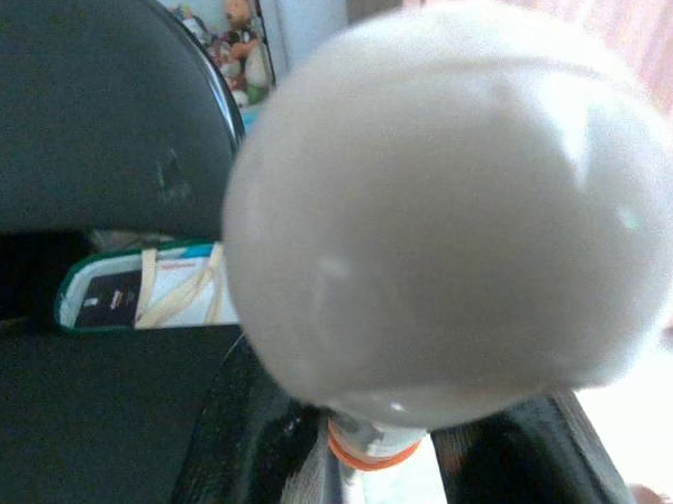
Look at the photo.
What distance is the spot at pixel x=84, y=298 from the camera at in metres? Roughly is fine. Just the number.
0.80
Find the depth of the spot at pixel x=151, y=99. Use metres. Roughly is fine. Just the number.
0.32
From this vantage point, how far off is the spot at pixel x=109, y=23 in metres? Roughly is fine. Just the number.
0.30
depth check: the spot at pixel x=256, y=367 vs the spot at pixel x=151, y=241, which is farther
spot at pixel x=151, y=241
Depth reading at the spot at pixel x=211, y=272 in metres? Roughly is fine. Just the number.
0.80
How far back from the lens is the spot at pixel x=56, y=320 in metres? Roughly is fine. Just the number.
0.77
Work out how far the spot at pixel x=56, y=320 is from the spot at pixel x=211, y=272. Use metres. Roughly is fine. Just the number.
0.27
